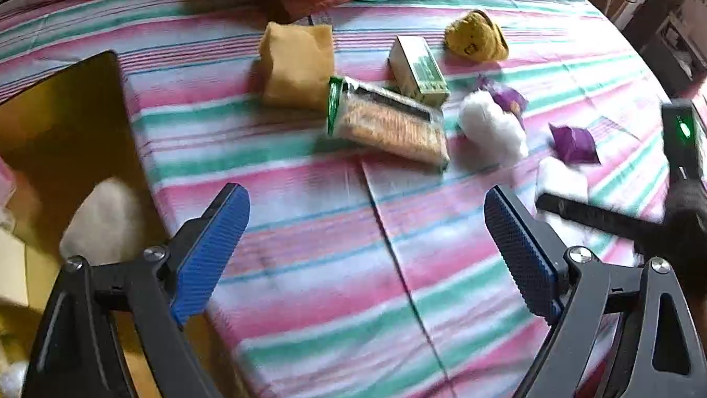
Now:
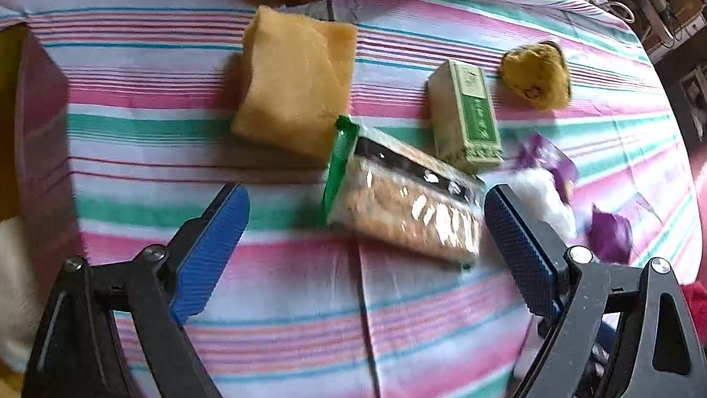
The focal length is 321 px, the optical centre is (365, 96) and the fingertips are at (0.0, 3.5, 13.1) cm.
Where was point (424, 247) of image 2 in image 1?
[402, 147]
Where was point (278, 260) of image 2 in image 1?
[306, 175]
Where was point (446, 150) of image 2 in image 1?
[408, 92]
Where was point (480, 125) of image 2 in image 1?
[427, 71]
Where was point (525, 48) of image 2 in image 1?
[458, 20]
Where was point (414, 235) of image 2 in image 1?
[393, 139]
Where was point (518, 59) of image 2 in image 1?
[454, 28]
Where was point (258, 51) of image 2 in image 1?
[273, 47]
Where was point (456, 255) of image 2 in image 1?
[429, 156]
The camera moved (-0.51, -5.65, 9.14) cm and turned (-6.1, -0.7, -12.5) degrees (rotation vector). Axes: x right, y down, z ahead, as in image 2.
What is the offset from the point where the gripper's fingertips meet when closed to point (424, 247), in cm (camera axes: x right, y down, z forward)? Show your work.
In image 1: (402, 147)
Lens distortion: too large to triangulate
Depth ≈ 15.0 cm
Right of the camera ≈ 3.0 cm
Down from the camera ≈ 7.7 cm
From the fingertips = (right, down, depth) - fingertips = (3.0, 7.7, 15.0) - (0.0, 3.5, 13.1) = (3.0, 4.2, 1.9) cm
Between the fingers? no
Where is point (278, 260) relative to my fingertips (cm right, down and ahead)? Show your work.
In image 1: (306, 175)
Lens distortion: too large to triangulate
Depth ≈ 13.7 cm
Right of the camera ≈ -4.2 cm
Down from the camera ≈ 7.9 cm
From the fingertips = (right, down, depth) - fingertips = (-4.2, 7.9, 13.7) - (0.0, 3.5, 13.1) = (-4.2, 4.4, 0.6) cm
Between the fingers? no
